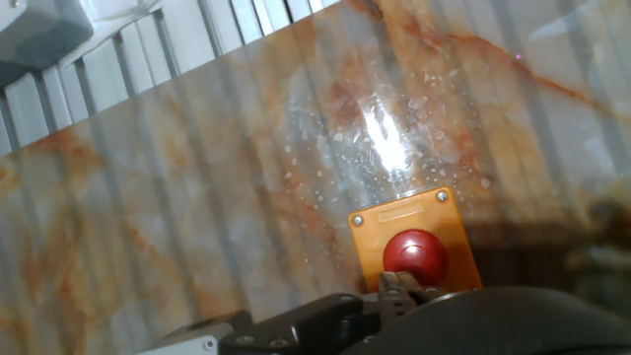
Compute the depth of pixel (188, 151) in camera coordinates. Roughly 398 mm.
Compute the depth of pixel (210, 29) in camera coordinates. Roughly 396 mm.
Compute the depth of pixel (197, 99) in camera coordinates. Roughly 397 mm.
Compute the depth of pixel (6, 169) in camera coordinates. Roughly 435 mm.
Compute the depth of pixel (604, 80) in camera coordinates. Roughly 334 mm.
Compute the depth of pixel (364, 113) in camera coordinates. Roughly 368 mm.
